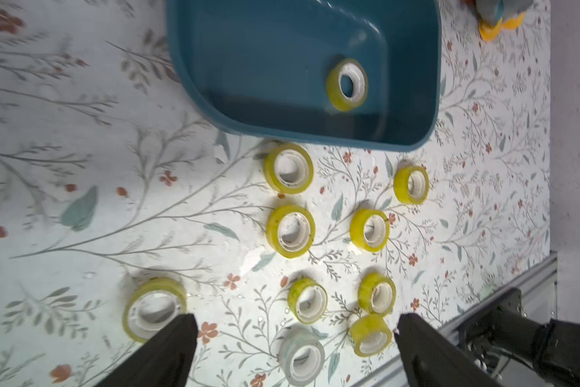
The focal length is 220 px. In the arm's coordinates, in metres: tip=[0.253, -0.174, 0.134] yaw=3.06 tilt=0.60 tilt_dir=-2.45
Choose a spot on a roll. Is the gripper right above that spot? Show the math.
Roll: pixel (157, 302)
Where the gripper would land: (240, 246)
Offset right in the image ~ -0.069 m
Offset up in the image ~ -0.036 m
Image right, in the arm's axes = (cos(yaw), sin(yaw)) = (cos(3.06), sin(3.06)) = (-0.997, 0.082)
Image up, in the arm's axes = (-sin(yaw), cos(yaw)) = (-0.082, -0.997)
Move = offset right * image right + offset up * image up = -0.069 * (-0.997, 0.082) + (-0.036) * (-0.082, -0.997) = (0.072, 0.030) m
Goal = tip + move = (0.253, -0.174) + (0.072, 0.030) = (0.325, -0.144) m
Distance to move = sqrt(0.072**2 + 0.030**2) = 0.078 m
Lined up (within 0.02 m)? 0.078 >= 0.02, so no
